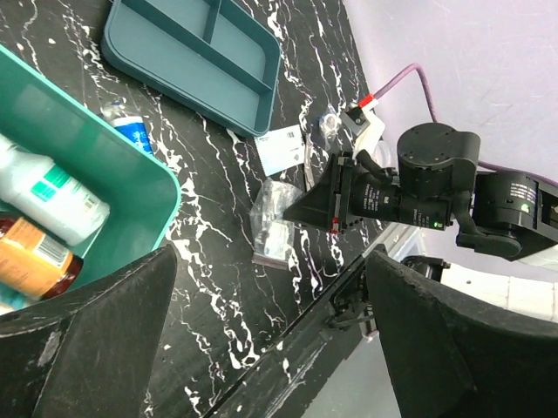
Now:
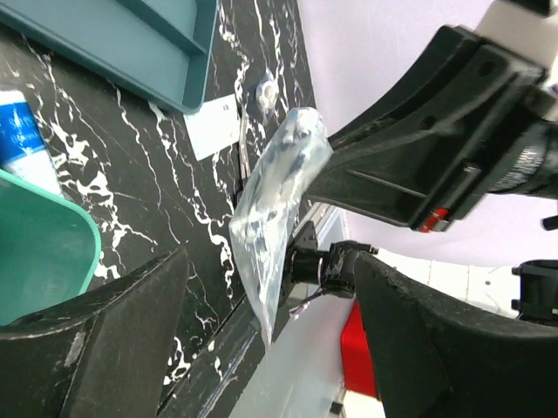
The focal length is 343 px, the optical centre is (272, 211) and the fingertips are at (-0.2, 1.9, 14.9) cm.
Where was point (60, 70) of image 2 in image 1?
[166, 106]
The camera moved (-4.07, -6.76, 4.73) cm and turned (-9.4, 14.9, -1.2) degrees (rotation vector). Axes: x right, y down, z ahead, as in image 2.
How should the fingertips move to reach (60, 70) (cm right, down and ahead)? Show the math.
Same point in image 1: (166, 106)
Lens distortion: small
Without the rotation = (166, 106) rotated by (9.4, -14.9, 1.2) degrees = (47, 17)
Shift in y = 17 - 70 = -53 px
Pixels from centre = 17 - 211 = -194 px
Depth = (focal length × move down - pixels from centre × move ahead) / shift = (343 × (-6.76) - (-194) × 4.73) / (-53) = (-2318.68 - (-917.62)) / (-53) = -1401.06 / (-53) = 26.4 cm
Right of the camera ≈ -16.6 cm
Down from the camera ≈ -11.1 cm
Offset = (right, down, depth) - fingertips = (-16.6, -11.1, 26.4) - (-0.2, 1.9, 14.9) = (-16.4, -13.0, 11.5) cm
Would the fingertips close on that exact spot? no
